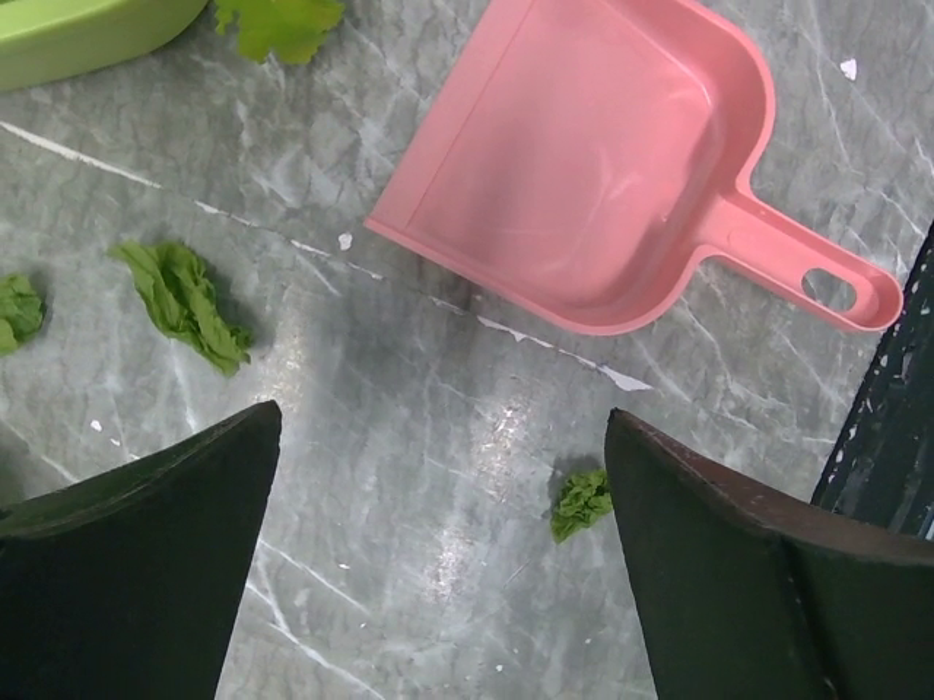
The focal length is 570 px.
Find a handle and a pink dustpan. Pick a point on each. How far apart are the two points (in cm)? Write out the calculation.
Handle: pixel (745, 232), depth ≈ 23.3 cm
Pink dustpan: pixel (575, 168), depth ≈ 24.9 cm
Gap in the image plane ≈ 7.4 cm
Depth gap = 24.9 - 23.3 = 1.6 cm
Distance = sqrt(gap in the image plane^2 + depth gap^2) = sqrt(7.4^2 + 1.6^2) = 7.6 cm
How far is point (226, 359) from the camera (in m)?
0.231
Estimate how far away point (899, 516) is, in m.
0.287
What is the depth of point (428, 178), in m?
0.241
